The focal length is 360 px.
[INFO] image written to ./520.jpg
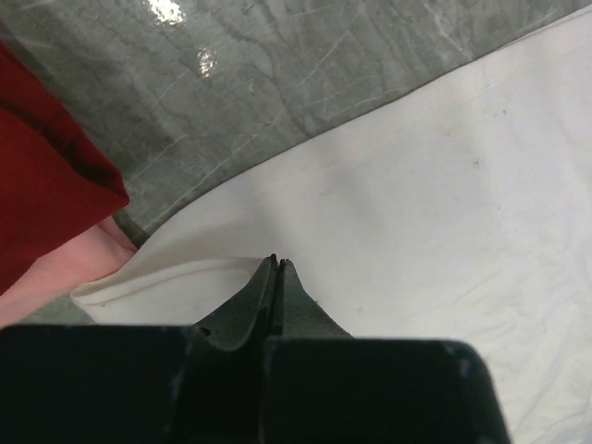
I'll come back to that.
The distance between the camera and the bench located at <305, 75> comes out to 18 centimetres.
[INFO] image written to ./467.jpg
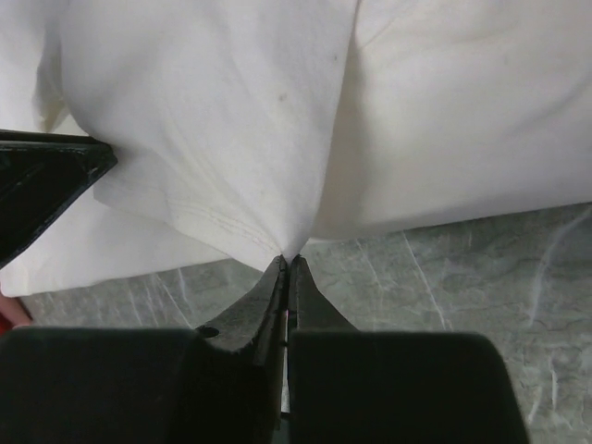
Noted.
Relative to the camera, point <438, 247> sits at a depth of 15 centimetres.
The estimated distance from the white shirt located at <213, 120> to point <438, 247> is 11 centimetres.
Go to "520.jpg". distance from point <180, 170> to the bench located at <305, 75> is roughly 8 centimetres
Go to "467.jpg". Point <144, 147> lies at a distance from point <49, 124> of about 11 centimetres.
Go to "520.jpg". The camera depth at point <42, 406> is 3 centimetres.
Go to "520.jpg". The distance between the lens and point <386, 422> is 3 centimetres.
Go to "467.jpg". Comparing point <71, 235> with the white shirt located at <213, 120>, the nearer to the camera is the white shirt located at <213, 120>.
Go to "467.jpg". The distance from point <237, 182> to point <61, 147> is 11 centimetres.
